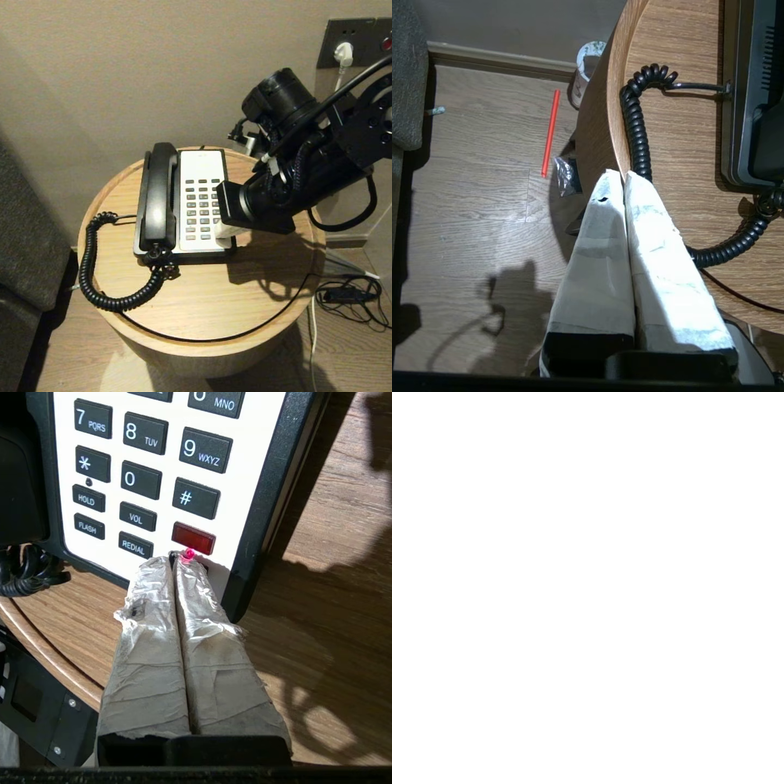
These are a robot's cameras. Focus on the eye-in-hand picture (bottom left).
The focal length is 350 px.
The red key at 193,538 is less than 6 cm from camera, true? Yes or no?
no
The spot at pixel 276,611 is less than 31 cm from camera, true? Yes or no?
yes
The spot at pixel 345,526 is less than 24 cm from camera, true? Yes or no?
yes
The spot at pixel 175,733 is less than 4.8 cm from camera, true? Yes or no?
no
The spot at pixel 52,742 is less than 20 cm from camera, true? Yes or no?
no
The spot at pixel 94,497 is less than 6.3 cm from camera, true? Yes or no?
no
